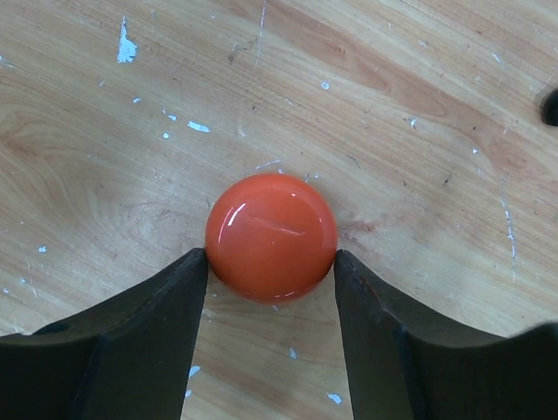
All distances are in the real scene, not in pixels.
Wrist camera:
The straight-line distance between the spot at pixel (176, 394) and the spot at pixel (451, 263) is 119 mm.
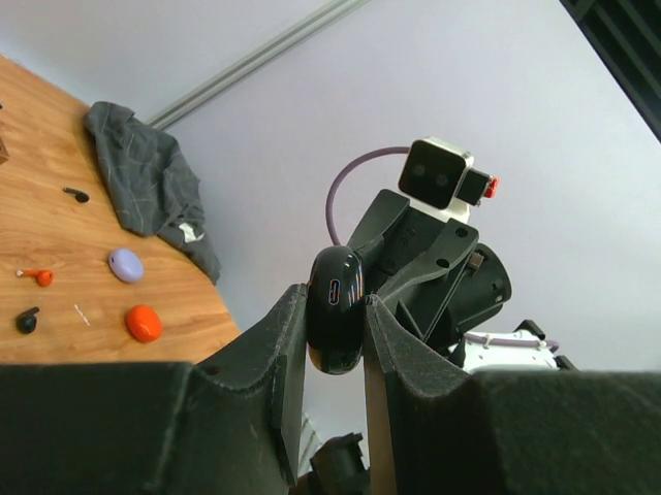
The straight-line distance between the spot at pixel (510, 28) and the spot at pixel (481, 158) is 299 mm.
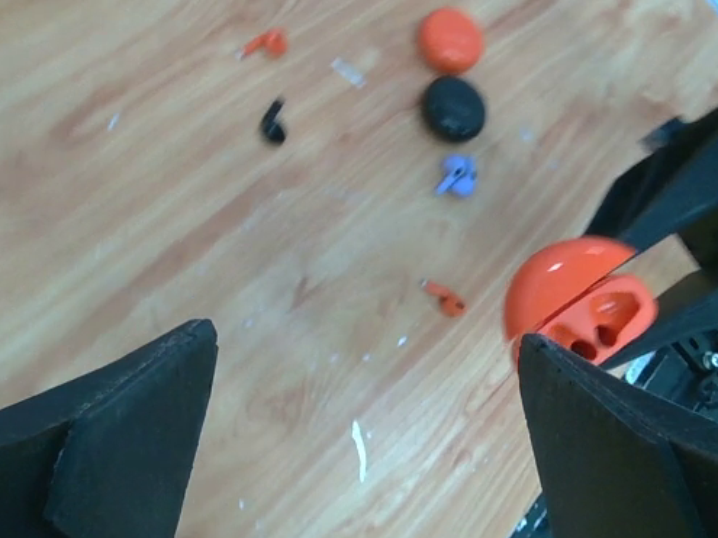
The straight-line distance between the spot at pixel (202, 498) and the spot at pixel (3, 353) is 127 mm.
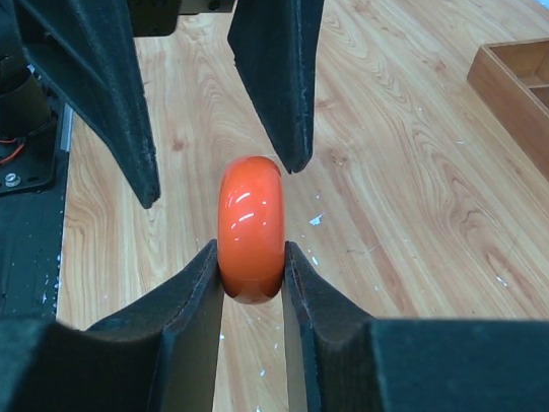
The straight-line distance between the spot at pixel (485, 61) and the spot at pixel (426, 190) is 192 mm.
